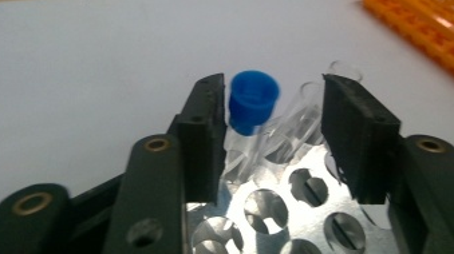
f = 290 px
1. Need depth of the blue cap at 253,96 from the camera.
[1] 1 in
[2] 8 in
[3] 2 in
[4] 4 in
4
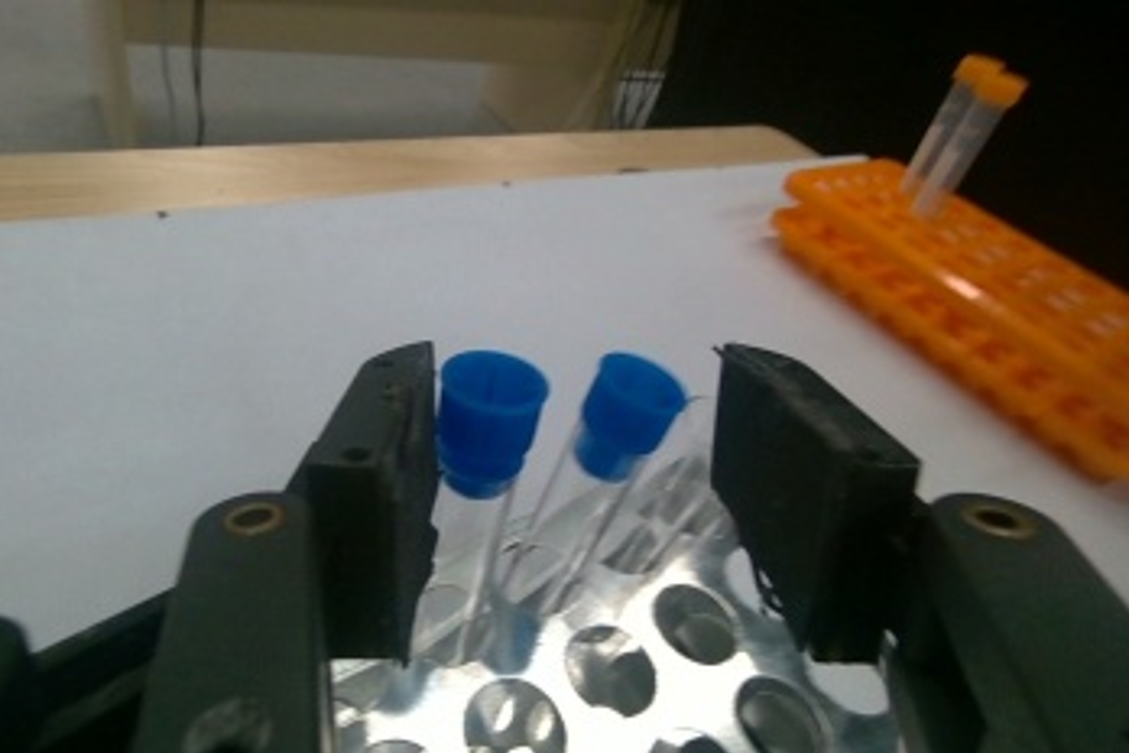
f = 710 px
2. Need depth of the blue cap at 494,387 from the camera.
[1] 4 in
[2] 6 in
1
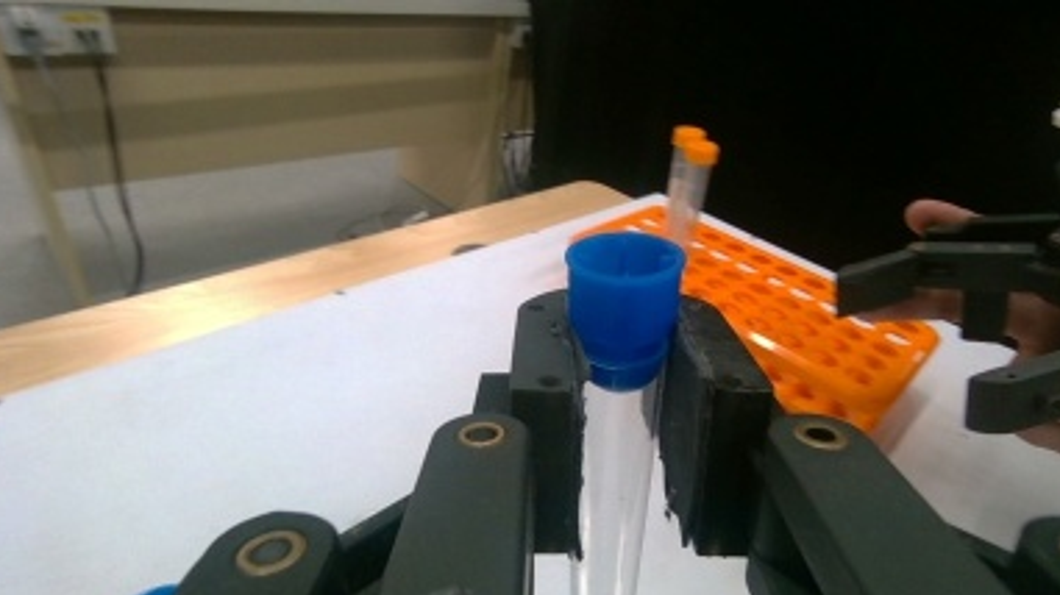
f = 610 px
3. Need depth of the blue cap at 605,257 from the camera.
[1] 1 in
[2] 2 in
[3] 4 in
3
